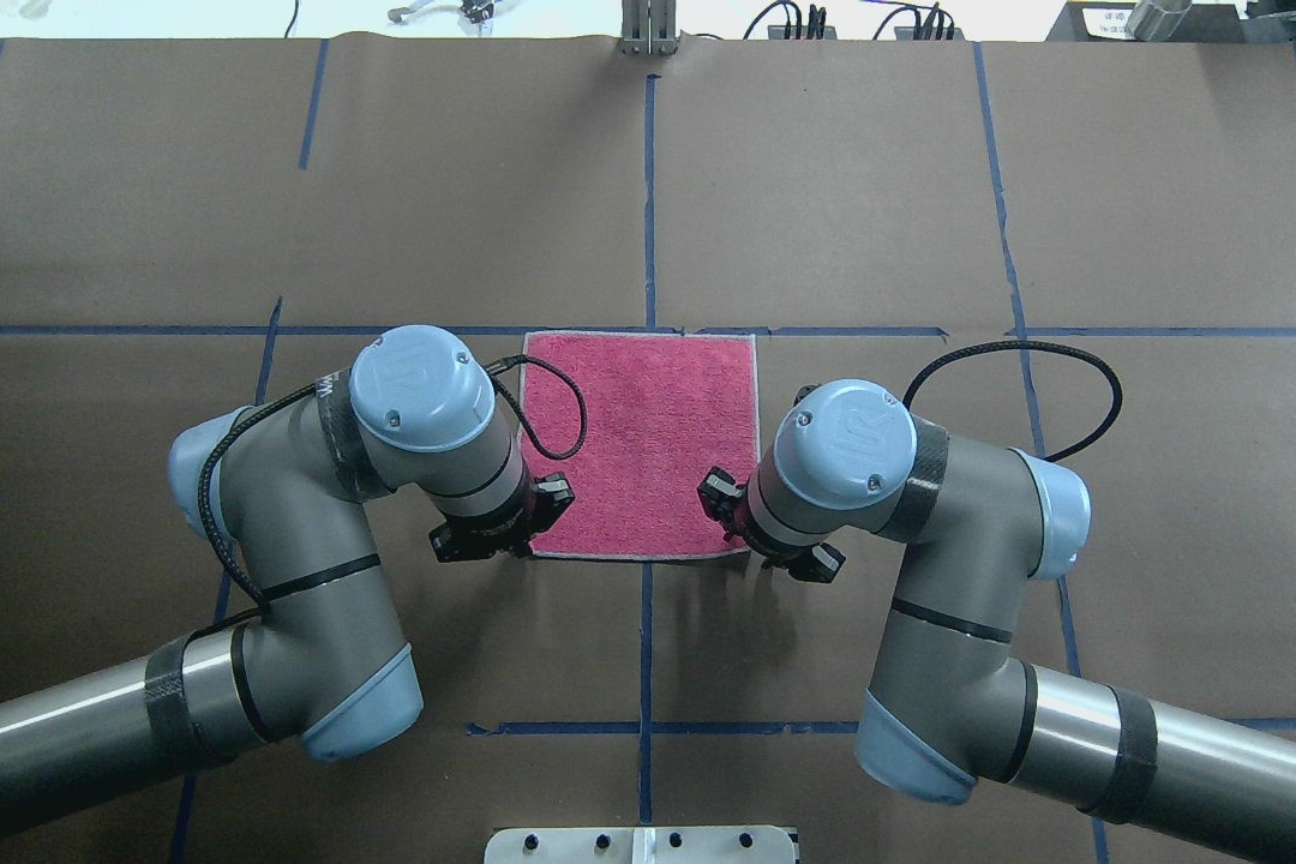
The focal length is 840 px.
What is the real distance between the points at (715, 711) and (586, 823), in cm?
14.7
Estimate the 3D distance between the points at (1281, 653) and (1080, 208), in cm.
50.5
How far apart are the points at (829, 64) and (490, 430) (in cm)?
73.4
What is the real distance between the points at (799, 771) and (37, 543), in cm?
75.3
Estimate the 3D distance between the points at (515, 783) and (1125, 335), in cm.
76.4
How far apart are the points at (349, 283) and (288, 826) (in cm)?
53.6
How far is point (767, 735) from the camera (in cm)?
75.5
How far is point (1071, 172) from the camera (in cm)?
97.7
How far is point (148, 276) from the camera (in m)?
0.916
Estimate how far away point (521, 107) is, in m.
1.001
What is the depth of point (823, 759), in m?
0.742
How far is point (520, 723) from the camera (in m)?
0.757
